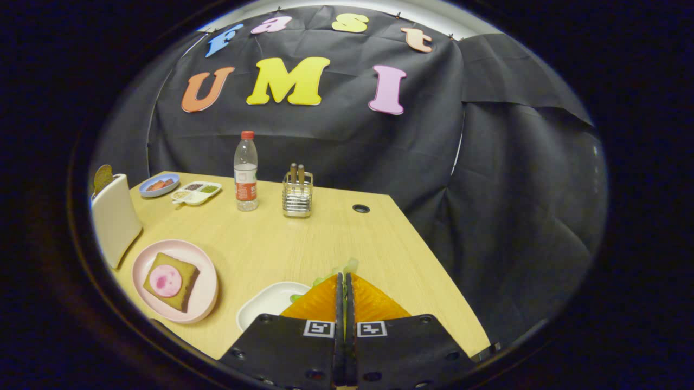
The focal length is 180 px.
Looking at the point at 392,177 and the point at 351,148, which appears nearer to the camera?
the point at 351,148

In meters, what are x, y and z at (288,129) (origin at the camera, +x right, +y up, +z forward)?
(-0.286, 0.357, 0.688)

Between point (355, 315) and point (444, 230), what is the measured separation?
90.2 centimetres

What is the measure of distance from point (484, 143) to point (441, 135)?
0.24 metres

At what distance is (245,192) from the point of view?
0.40m

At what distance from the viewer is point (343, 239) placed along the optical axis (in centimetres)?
39.3

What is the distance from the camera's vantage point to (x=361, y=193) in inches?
27.78

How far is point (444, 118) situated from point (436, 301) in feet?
2.92

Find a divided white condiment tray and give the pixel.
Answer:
[196, 192]

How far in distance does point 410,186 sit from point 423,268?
61.3cm

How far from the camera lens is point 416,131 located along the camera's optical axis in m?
0.75

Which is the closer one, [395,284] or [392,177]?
[395,284]

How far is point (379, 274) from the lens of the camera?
0.952 feet

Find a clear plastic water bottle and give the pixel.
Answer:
(245, 172)

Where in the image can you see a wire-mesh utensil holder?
(297, 194)

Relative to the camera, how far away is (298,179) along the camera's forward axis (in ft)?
1.39

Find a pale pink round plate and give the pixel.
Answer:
(204, 303)

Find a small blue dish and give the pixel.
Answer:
(159, 186)

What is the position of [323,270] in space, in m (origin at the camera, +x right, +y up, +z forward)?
(-0.050, -0.148, 0.287)

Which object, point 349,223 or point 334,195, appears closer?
point 349,223

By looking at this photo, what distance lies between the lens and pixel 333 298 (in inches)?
3.85

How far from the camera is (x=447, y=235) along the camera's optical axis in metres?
0.81

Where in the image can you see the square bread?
(171, 281)
